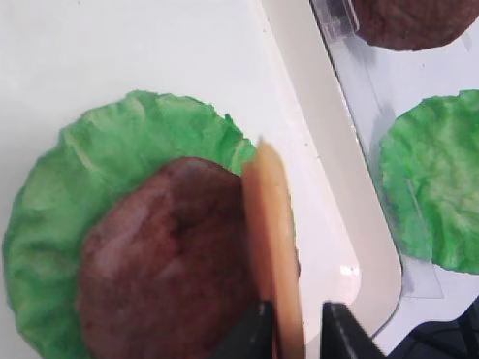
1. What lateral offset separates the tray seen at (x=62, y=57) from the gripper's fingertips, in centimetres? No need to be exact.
My estimate is 9 cm left.
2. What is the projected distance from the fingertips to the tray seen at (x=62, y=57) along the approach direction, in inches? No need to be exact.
About 4 in, forward only.
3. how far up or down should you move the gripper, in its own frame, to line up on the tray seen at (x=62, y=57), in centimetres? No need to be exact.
Shift 6 cm up.
